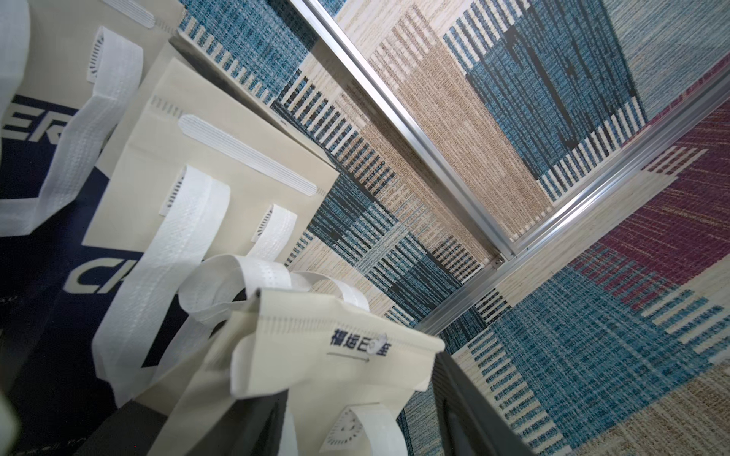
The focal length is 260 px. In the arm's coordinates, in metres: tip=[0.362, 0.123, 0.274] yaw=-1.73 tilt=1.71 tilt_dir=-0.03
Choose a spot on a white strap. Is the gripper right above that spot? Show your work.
White strap: pixel (118, 54)
Where the gripper would land: (362, 371)
Error right in the picture ≈ -0.202 m
Error up in the picture ≈ 0.105 m
Picture right, in the arm's axes = (cos(yaw), sin(yaw)) = (cos(-1.73), sin(-1.73)) = (-0.159, -0.987)
Picture up, in the arm's axes = (-sin(yaw), cos(yaw)) = (0.987, -0.159)
Move = error right × picture right + error up × picture up = -0.202 × (-0.159, -0.987) + 0.105 × (0.987, -0.159) = (0.136, 0.183) m
Goal = tip + move = (0.362, 0.123) + (0.136, 0.183) = (0.498, 0.306) m
Length of the move = √(0.136² + 0.183²) = 0.228 m
Lined up (within 0.02 m)? 0.228 ≥ 0.02, so no
